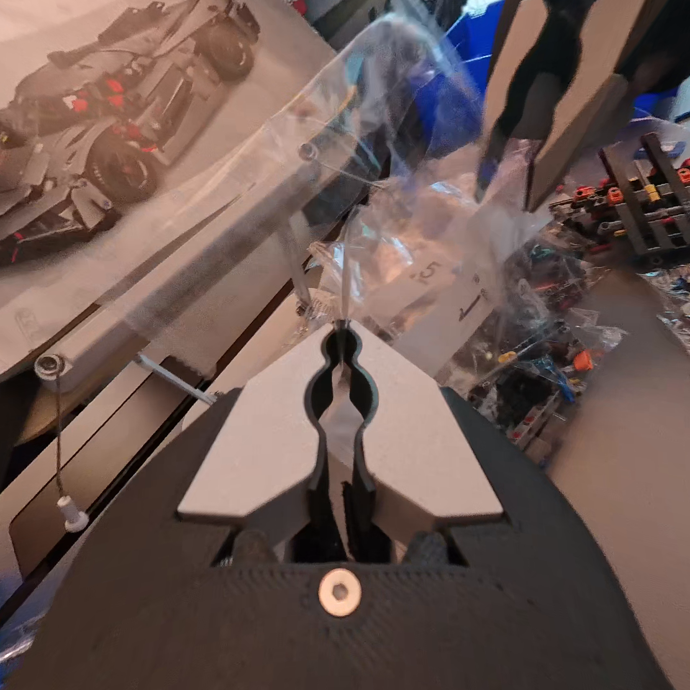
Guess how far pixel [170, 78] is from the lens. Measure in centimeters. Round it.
around 21 cm
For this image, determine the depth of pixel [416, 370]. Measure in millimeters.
around 101 mm
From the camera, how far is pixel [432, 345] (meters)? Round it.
around 0.17 m
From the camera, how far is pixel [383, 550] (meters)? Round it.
around 0.21 m
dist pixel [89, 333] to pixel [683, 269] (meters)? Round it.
around 0.41 m
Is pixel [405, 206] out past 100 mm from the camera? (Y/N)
Y
